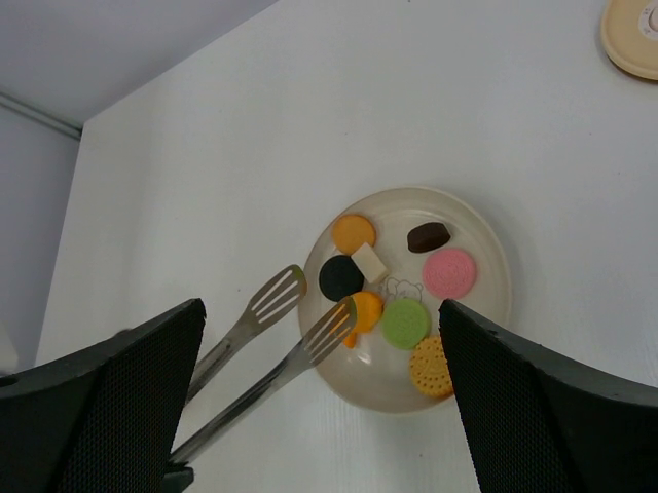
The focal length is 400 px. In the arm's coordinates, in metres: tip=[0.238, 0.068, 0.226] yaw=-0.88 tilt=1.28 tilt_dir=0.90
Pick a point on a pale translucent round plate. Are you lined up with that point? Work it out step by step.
Pale translucent round plate: pixel (392, 211)
Going straight down, the gripper lands at: (472, 352)
Offset right in the picture: about -0.058 m
Offset up in the picture: about 0.134 m
Picture right, in the arm's axes = (cos(yaw), sin(yaw)) = (cos(-0.88), sin(-0.88)) = (0.637, -0.771)
Picture up, in the arm's axes = (-sin(yaw), cos(yaw)) = (0.771, 0.637)
Move = offset right * picture right + offset up * picture up = -0.058 * (0.637, -0.771) + 0.134 * (0.771, 0.637) = (0.066, 0.130) m
New position = tip + move = (0.238, 0.068) + (0.066, 0.130) = (0.304, 0.198) m
Distance to move = sqrt(0.066^2 + 0.130^2) = 0.146 m
Lined up (within 0.02 m)? 0.146 >= 0.02, so no
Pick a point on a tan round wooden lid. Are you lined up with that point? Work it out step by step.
Tan round wooden lid: pixel (632, 36)
Going straight down, the gripper lands at: (472, 352)
Offset right in the picture: about 0.152 m
Offset up in the picture: about 0.229 m
Picture right, in the arm's axes = (cos(yaw), sin(yaw)) = (cos(-0.88), sin(-0.88)) = (0.637, -0.771)
Picture up, in the arm's axes = (-sin(yaw), cos(yaw)) = (0.771, 0.637)
Move = offset right * picture right + offset up * picture up = 0.152 * (0.637, -0.771) + 0.229 * (0.771, 0.637) = (0.273, 0.029) m
New position = tip + move = (0.238, 0.068) + (0.273, 0.029) = (0.511, 0.097) m
Distance to move = sqrt(0.273^2 + 0.029^2) = 0.275 m
Lined up (within 0.02 m)? 0.275 >= 0.02, so no
